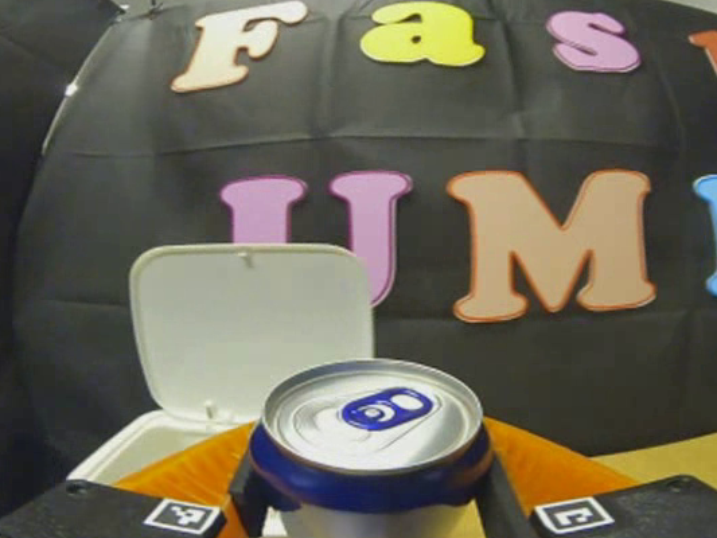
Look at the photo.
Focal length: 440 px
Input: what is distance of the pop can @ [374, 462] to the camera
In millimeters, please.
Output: Approximately 99 mm
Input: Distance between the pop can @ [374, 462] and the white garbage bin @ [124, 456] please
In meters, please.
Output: Approximately 0.255 m
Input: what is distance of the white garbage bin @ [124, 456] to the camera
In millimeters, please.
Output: Approximately 250 mm
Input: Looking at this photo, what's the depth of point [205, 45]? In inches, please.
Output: Approximately 28.9 in
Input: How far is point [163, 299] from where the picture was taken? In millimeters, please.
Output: Approximately 305 mm
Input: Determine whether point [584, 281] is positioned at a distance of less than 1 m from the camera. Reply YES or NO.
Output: YES
